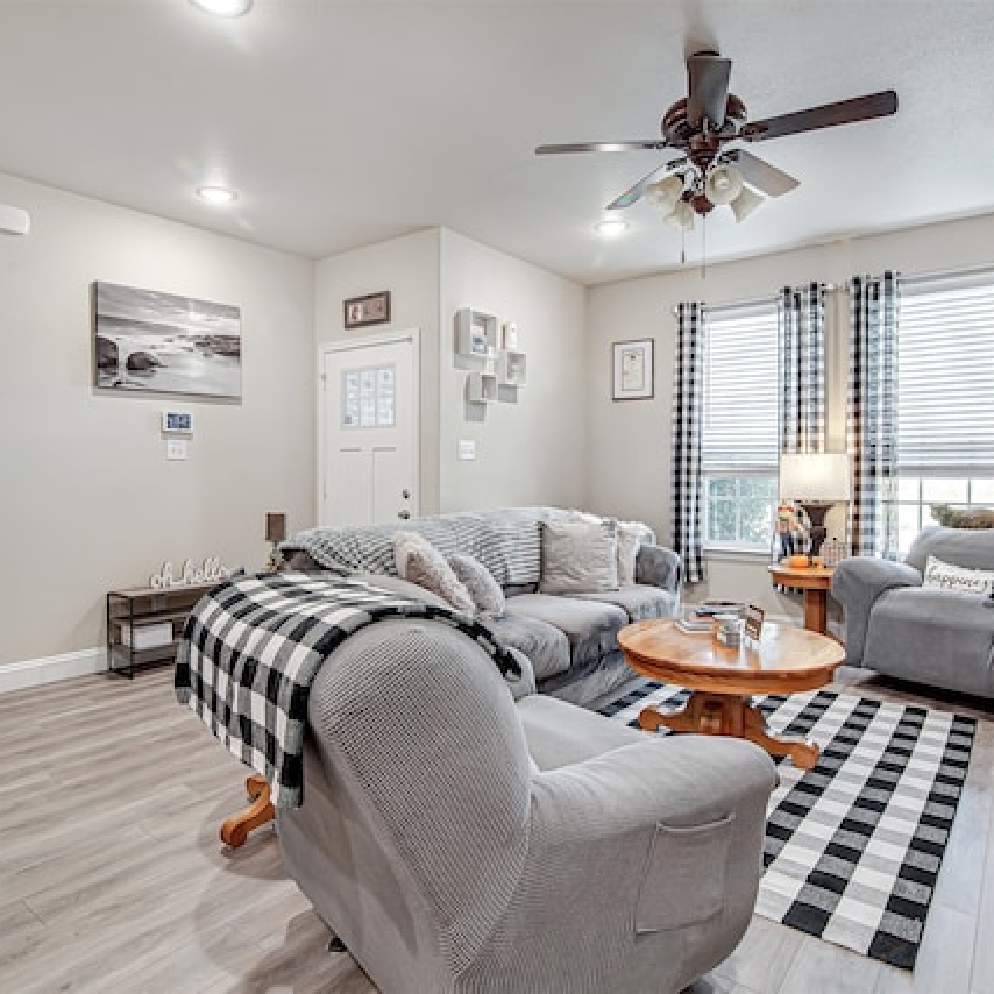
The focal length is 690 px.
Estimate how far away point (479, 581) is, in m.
3.154
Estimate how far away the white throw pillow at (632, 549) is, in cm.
412.5
